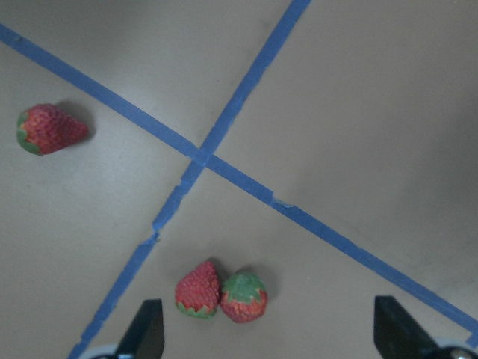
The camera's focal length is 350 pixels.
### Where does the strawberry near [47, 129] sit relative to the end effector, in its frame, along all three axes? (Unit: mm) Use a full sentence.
The TCP reaches the strawberry near [47, 129] after a tool-frame translation of 126 mm to the left, 83 mm up and 51 mm forward.

